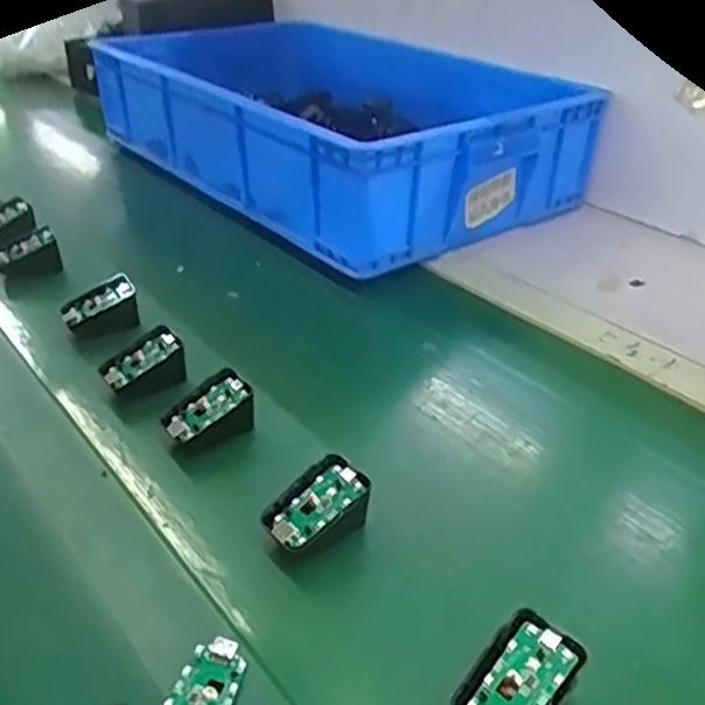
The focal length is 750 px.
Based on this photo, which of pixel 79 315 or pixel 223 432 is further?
pixel 79 315

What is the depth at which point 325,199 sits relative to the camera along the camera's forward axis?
2.541ft

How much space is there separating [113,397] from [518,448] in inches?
12.93

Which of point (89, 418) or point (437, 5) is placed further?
point (437, 5)

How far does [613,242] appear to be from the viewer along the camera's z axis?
0.877m

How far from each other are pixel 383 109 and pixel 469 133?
1.187ft

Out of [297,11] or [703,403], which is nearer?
[703,403]

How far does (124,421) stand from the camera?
2.028ft

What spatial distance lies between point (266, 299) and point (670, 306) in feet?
1.331

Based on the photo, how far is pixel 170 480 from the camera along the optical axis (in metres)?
0.607

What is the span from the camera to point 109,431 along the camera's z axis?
59.1 centimetres

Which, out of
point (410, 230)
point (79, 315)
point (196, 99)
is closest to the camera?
point (79, 315)

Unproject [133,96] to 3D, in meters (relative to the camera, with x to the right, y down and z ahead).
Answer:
(-0.299, -0.350, 1.025)

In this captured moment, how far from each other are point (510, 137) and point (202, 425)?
48.1 centimetres

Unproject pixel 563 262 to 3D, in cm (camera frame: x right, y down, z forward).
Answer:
(23.5, -10.1, 83.5)

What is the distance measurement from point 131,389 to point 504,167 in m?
0.482

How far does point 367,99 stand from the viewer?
1141mm

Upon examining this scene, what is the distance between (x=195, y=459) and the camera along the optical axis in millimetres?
559

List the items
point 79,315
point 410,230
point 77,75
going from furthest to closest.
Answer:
point 77,75, point 410,230, point 79,315

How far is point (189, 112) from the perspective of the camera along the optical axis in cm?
96.1

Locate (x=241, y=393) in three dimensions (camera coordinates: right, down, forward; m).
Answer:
(-0.085, 0.031, 0.569)

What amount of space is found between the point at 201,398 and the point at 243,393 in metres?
0.033

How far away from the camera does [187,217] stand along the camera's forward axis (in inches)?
33.26
